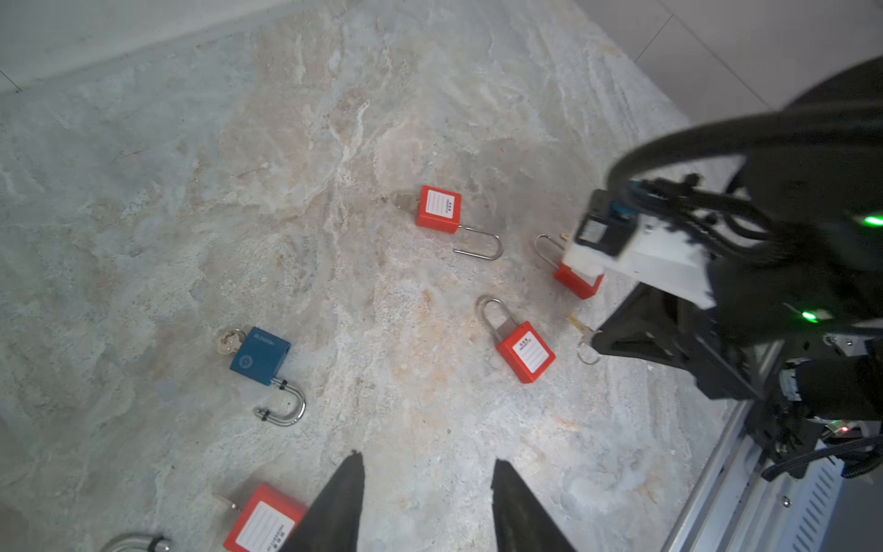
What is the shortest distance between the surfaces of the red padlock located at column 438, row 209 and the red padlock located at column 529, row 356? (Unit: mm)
45 millimeters
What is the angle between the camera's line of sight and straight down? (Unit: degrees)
26°
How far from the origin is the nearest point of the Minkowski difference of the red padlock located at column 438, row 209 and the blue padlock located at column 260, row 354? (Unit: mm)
173 millimeters
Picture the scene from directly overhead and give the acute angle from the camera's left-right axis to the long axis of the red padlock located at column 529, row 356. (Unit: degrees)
48°
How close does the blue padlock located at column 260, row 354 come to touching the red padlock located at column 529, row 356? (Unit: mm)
179 millimeters
